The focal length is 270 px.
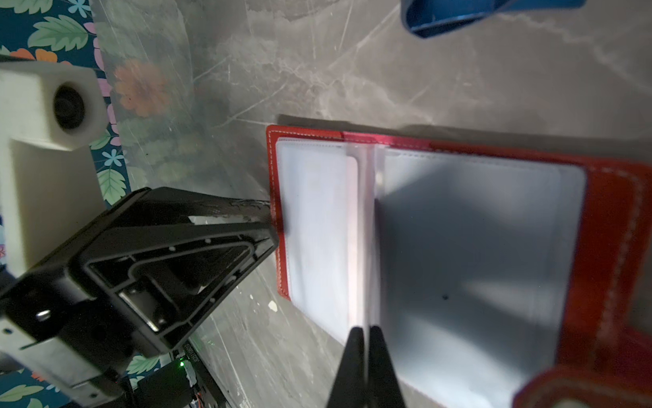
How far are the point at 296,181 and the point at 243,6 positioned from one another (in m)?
0.10

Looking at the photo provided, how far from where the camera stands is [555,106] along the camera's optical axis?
0.07m

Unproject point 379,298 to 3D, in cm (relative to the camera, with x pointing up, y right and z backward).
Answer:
(-4.0, 2.6, -12.3)

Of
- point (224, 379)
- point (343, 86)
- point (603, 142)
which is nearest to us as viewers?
point (603, 142)

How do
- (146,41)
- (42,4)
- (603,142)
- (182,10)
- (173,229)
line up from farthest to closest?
1. (42,4)
2. (146,41)
3. (182,10)
4. (173,229)
5. (603,142)

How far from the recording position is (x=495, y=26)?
0.07m

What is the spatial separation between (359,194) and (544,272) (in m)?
0.07

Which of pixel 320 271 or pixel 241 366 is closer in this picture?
pixel 320 271

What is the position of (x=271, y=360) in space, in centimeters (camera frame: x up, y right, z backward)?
(-12.7, -4.6, -24.8)

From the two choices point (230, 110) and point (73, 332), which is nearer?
point (73, 332)

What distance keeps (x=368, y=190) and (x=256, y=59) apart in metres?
0.11

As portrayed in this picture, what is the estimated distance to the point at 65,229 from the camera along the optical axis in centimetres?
15.1

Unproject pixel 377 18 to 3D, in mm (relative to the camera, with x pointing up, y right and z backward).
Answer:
(66, 20, -98)

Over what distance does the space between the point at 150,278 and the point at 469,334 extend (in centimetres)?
15.0

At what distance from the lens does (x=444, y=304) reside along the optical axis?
0.10m

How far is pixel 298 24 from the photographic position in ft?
0.42

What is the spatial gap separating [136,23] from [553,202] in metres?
0.41

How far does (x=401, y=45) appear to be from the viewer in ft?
0.31

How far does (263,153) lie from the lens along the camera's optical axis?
178 millimetres

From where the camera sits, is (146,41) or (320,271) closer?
(320,271)

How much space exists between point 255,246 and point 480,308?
0.12 meters

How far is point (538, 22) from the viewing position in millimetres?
64

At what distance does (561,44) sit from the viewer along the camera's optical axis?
6.2cm
